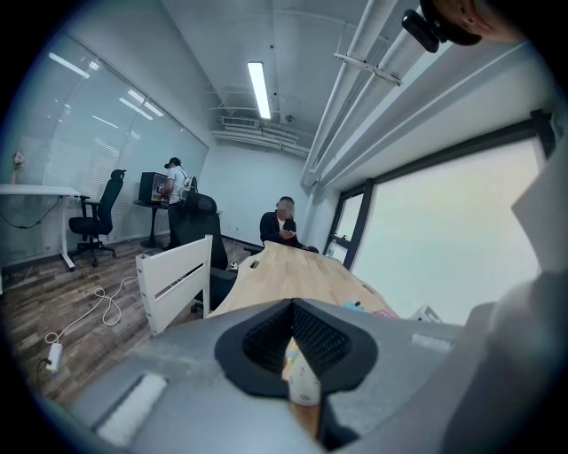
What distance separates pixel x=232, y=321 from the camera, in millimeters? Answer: approx. 67 mm
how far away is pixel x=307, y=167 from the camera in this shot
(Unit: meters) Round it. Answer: approx. 2.21 m
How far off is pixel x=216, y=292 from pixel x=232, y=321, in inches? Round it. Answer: approx. 27 in
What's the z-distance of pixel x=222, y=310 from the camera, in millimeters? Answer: approx. 302 mm
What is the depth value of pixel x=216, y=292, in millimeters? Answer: approx. 611 mm
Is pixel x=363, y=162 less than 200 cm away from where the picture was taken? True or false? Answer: true
